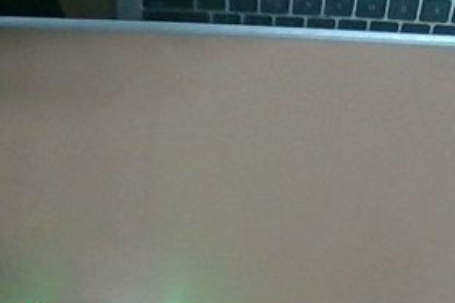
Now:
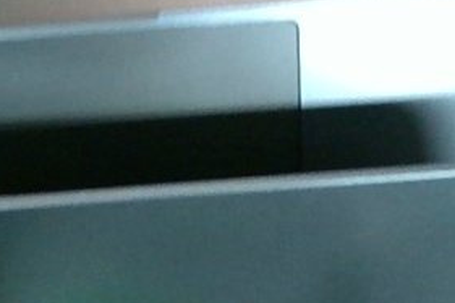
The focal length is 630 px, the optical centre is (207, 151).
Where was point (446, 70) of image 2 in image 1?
out of view
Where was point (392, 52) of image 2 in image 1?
out of view
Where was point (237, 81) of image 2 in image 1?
out of view
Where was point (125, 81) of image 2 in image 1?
out of view
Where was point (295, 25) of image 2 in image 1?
out of view
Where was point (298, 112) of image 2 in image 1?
out of view
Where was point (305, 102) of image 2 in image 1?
out of view
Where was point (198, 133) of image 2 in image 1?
out of view
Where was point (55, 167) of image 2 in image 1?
out of view
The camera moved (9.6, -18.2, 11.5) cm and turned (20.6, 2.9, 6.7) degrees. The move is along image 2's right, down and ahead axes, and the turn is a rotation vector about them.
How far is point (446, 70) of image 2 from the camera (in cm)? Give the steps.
Same point in image 1: out of view, so can't triangulate
Depth by eye ≈ 19.7 cm
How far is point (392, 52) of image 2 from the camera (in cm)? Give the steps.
Same point in image 1: out of view, so can't triangulate
Depth by eye ≈ 19.4 cm
